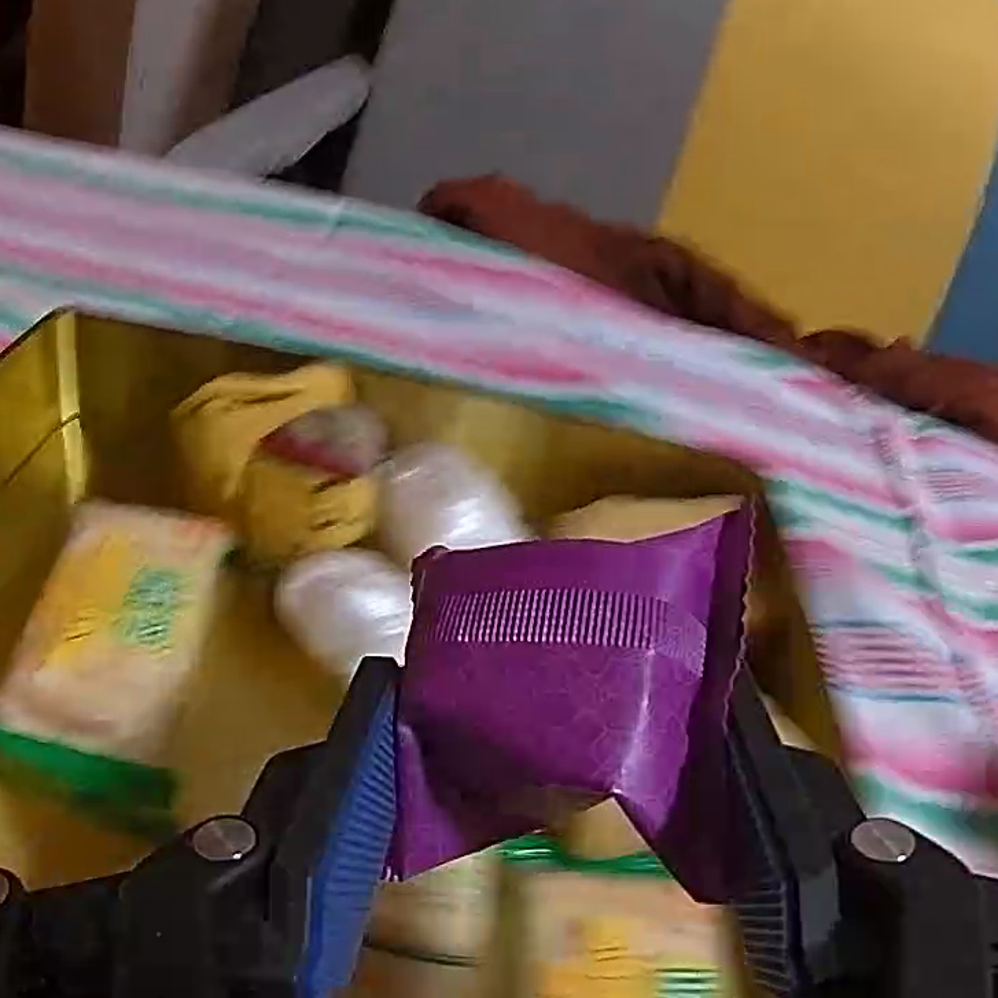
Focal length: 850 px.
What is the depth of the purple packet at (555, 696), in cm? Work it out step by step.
Physical size ≈ 4.1 cm
Endpoints: (402, 688), (728, 705)
Size in pixels = √((728 - 402)² + (705 - 688)²) = 326 px
Depth = focal length × physical size / size in pixels = 850 × 4.1 / 326 = 10.7 cm
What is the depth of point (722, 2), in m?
0.837
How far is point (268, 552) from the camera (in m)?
0.240
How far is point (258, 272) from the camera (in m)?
0.414
